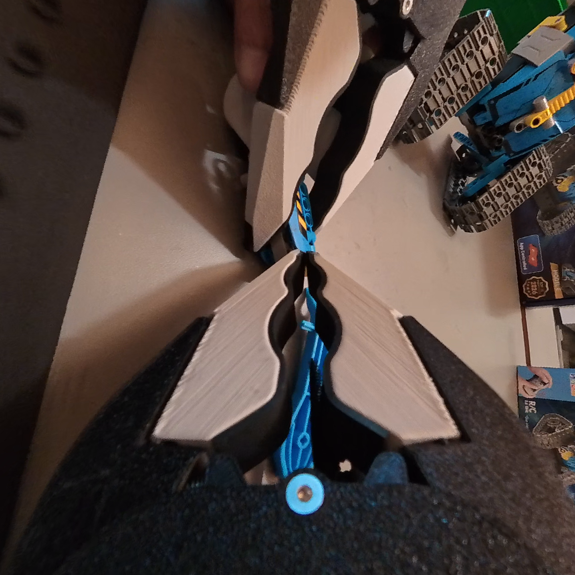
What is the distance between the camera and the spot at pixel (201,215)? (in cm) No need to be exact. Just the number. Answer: 15
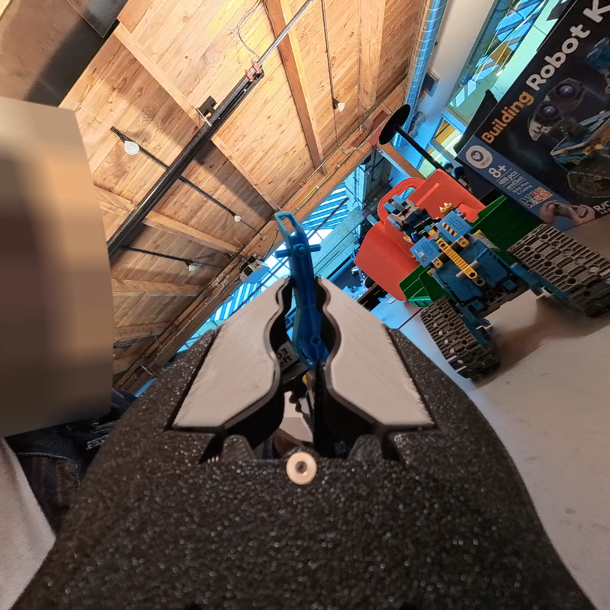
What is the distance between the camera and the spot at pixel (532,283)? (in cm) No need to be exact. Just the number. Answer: 26
